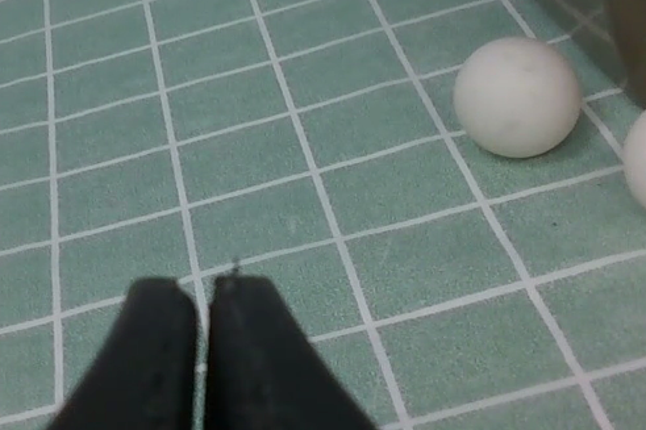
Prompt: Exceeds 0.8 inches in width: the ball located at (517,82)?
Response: yes

